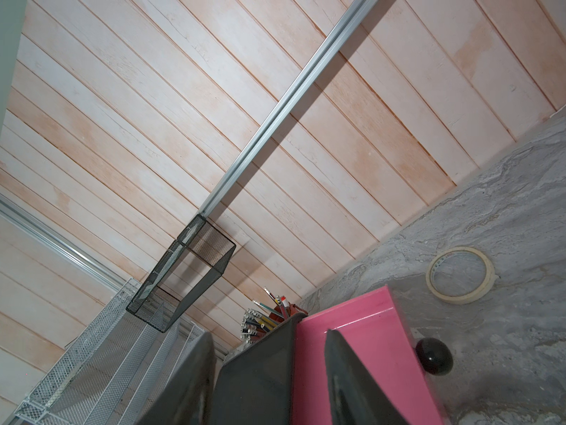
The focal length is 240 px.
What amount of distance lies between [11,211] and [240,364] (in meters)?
0.91

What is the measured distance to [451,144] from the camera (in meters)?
0.50

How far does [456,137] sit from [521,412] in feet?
1.37

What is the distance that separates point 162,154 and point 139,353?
534 mm

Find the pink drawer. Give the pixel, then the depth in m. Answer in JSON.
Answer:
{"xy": [369, 316], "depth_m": 0.326}

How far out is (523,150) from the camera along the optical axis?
1.456 ft

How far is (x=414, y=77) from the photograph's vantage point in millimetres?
458

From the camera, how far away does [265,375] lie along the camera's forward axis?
32.0 cm

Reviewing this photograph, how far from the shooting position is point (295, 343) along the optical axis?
32.2cm

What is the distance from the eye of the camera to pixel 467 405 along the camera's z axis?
0.30 m

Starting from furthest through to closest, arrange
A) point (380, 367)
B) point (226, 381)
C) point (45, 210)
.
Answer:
point (45, 210) → point (226, 381) → point (380, 367)

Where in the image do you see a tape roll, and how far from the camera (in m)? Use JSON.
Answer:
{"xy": [460, 275], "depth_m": 0.399}

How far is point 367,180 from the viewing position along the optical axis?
0.56 m

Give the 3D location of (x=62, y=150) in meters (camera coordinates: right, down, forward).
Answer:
(-0.638, -0.167, 0.652)

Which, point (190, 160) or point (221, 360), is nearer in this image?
point (190, 160)

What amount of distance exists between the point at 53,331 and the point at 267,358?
716 millimetres

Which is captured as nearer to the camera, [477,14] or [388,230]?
[477,14]

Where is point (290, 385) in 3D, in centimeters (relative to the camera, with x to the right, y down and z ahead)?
(0.7, 18.5, 27.4)

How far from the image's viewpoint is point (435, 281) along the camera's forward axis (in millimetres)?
427
